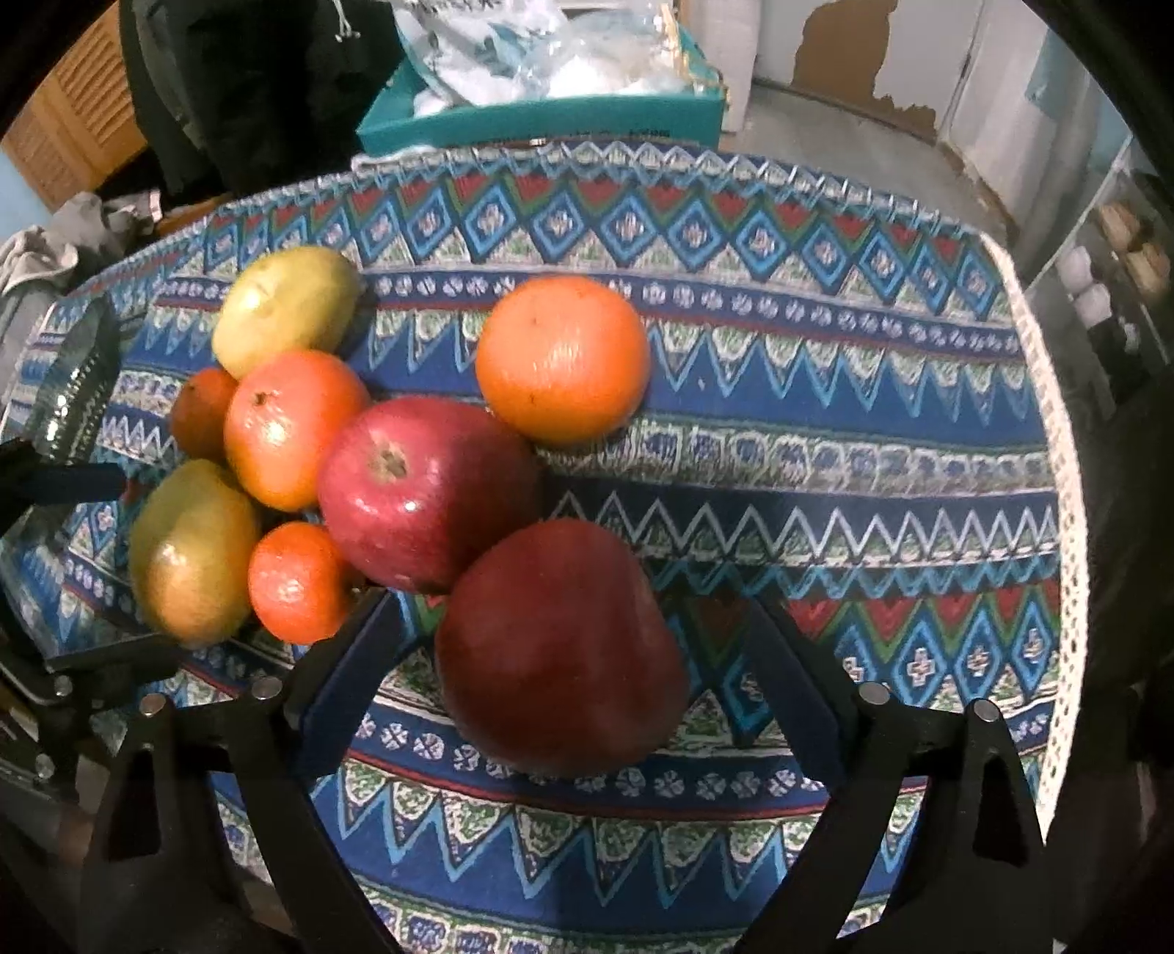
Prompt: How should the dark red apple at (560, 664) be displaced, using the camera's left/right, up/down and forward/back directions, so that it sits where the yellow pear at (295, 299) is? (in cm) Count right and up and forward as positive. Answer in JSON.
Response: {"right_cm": -11.9, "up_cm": 11.7, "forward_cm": 7.2}

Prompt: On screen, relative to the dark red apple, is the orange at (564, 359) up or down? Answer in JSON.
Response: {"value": "up"}

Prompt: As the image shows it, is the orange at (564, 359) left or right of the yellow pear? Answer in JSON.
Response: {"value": "right"}

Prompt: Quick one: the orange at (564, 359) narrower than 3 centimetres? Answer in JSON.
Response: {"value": false}

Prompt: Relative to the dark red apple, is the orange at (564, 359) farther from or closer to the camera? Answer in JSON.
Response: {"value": "farther"}

